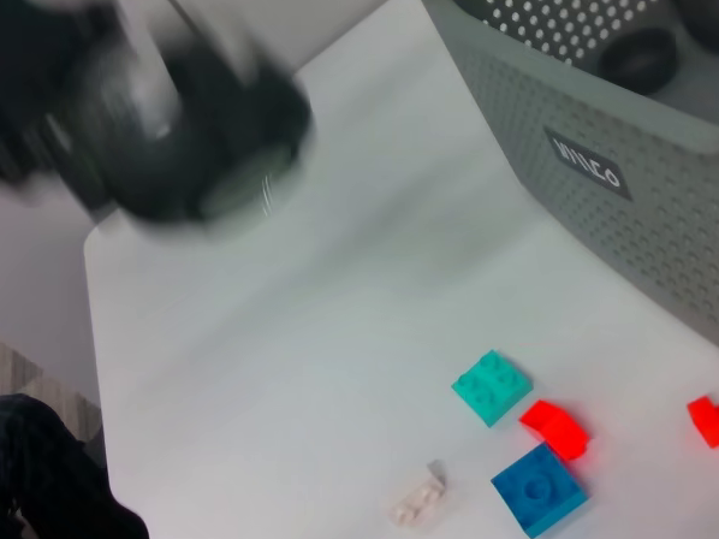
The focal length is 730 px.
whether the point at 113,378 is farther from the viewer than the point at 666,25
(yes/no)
Yes
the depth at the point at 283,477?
0.435 m
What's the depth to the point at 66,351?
0.880 m
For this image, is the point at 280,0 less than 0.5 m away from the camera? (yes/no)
No
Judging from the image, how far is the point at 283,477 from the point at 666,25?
0.392 m
